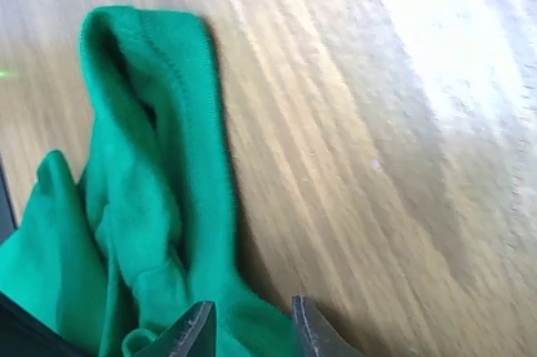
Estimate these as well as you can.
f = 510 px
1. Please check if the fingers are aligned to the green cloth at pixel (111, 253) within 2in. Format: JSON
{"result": false}
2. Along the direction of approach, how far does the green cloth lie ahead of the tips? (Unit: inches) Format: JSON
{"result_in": 1.7}
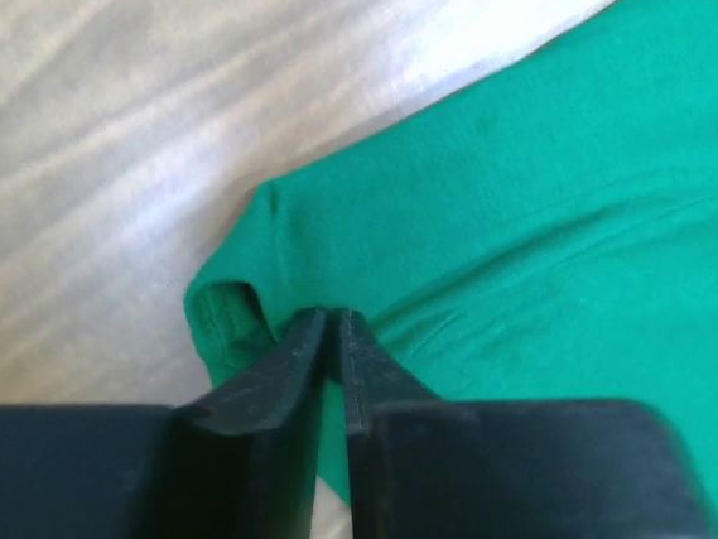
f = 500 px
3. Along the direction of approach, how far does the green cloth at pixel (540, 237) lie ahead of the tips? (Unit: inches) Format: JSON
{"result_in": 0.7}
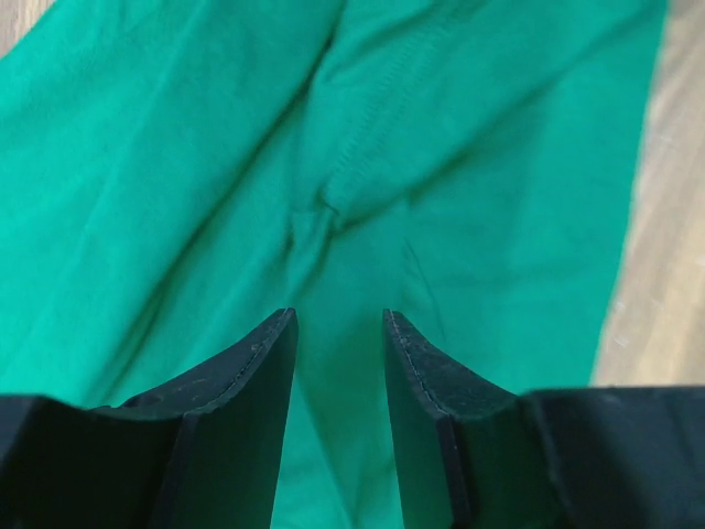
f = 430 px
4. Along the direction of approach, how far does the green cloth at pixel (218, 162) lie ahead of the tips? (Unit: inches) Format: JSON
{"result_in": 2.0}
